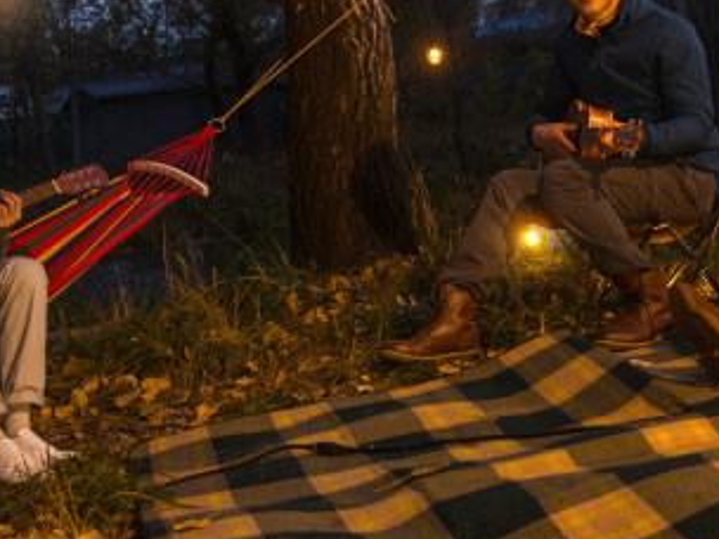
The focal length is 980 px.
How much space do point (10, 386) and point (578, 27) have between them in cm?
190

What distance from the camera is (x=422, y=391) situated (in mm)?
2567

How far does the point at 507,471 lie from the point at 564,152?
1.08 metres

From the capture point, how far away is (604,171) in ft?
8.89

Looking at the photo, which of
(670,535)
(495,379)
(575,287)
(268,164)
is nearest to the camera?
(670,535)

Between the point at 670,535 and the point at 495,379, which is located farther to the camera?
the point at 495,379

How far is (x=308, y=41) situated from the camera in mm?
3643

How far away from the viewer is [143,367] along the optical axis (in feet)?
9.78

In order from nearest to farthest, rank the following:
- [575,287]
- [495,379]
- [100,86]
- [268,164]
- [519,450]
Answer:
[519,450] → [495,379] → [575,287] → [268,164] → [100,86]

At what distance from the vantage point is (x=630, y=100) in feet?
9.35

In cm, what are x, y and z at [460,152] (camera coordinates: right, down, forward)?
(105, -123, 1004)

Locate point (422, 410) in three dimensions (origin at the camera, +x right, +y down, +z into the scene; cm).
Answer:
(15, 34, 243)

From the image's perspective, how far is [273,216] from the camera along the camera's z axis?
367 inches

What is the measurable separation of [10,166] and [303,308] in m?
11.0

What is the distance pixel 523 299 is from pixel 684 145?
73cm

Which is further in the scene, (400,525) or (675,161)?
(675,161)

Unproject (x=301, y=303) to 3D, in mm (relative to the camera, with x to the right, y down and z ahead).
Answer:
(-196, 109, 3350)

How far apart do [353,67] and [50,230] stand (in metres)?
1.43

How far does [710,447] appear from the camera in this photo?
1991 millimetres

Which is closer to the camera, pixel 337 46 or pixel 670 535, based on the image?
pixel 670 535

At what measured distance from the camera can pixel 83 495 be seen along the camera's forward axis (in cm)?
210

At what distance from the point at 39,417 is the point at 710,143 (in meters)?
1.97

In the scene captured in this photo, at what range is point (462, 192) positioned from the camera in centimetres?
522
